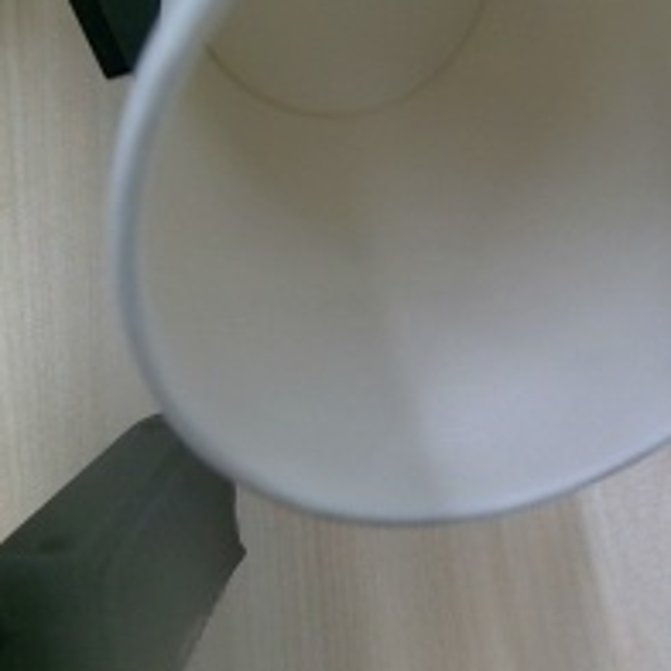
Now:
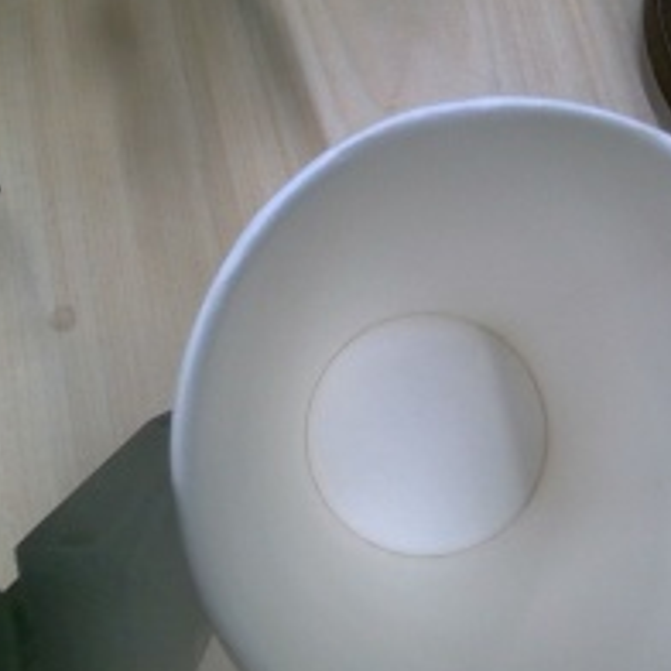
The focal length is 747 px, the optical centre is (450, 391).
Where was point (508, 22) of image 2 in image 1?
out of view
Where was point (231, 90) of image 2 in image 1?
out of view
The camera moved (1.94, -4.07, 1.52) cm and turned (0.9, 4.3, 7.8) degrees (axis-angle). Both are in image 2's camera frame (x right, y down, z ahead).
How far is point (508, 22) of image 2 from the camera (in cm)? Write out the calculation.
Match in image 1: out of view, so can't triangulate
Estimated depth ≈ 19.5 cm
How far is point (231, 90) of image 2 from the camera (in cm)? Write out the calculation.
Match in image 1: out of view, so can't triangulate
Estimated depth ≈ 18.7 cm
